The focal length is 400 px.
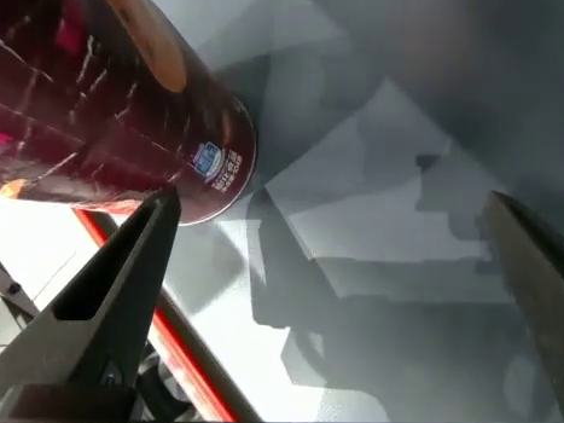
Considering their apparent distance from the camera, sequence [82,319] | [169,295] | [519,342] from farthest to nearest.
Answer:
[169,295], [519,342], [82,319]

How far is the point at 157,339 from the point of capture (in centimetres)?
18.5

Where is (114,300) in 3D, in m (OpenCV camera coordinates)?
(-0.033, 0.017, 0.079)

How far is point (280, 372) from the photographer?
17.2cm

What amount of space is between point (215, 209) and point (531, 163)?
138 millimetres

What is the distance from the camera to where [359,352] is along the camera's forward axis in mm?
167

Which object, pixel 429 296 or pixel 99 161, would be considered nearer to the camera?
pixel 99 161

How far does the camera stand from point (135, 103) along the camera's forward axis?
9.7cm

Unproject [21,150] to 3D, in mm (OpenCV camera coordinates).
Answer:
(-52, -12, 82)

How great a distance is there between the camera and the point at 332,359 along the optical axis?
168 millimetres

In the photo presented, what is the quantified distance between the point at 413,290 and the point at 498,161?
0.068 m

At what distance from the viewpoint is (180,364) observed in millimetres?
181

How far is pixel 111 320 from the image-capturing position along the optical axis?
7.9cm

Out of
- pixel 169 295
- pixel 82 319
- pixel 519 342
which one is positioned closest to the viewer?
pixel 82 319

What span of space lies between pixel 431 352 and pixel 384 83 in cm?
12.1

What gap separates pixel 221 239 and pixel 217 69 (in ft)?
0.284

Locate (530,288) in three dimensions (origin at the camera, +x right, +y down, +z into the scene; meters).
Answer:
(0.061, 0.019, 0.092)

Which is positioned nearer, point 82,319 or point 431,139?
point 82,319

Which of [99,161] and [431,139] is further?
[431,139]

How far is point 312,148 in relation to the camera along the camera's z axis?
18.5 centimetres

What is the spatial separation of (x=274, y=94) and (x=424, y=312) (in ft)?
0.401

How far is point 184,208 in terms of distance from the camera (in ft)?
0.493

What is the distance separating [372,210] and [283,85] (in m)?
0.075
